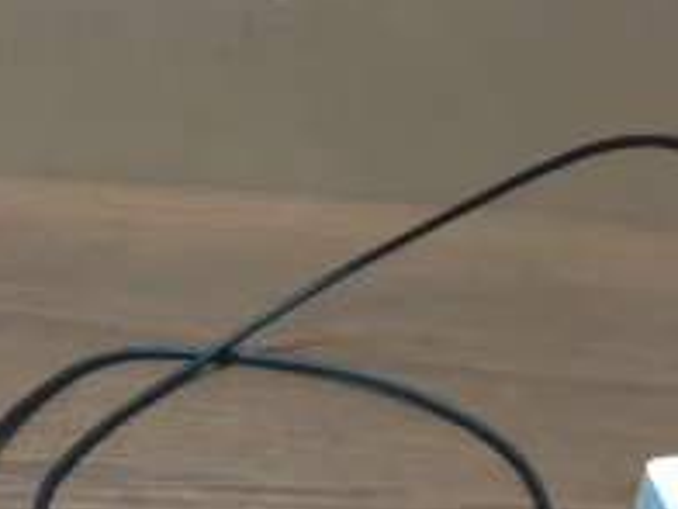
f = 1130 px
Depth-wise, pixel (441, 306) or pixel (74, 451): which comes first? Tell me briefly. It's pixel (74, 451).
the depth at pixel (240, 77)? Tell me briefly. About 60.6 centimetres from the camera.
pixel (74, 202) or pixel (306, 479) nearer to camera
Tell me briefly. Pixel (306, 479) is nearer.
